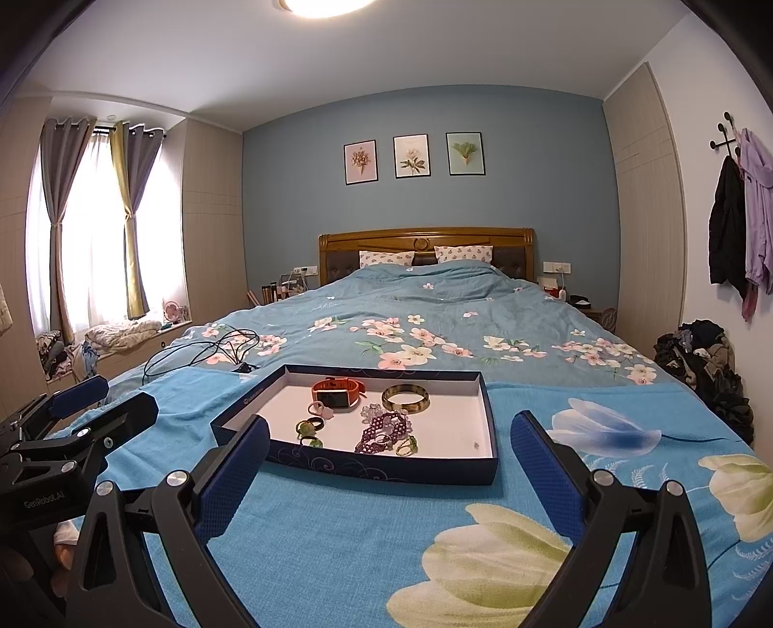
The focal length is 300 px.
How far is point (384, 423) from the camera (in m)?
0.325
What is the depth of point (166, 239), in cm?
200.2
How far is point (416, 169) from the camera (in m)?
2.180
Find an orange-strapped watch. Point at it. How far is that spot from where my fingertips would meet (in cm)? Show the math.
Where the fingertips would meet: pixel (390, 416), depth ≈ 12.9 cm
Orange-strapped watch: pixel (347, 393), depth ≈ 36.8 cm
Forward = object depth − fingertip depth = 36.8 − 12.9 = 23.9 cm
Right of the fingertips ≈ -5.2 cm
Down from the fingertips ≈ 3.7 cm
Distance = √(forward² + right² + down²) = √(23.9² + (-5.2)² + 3.7²) = 24.7 cm
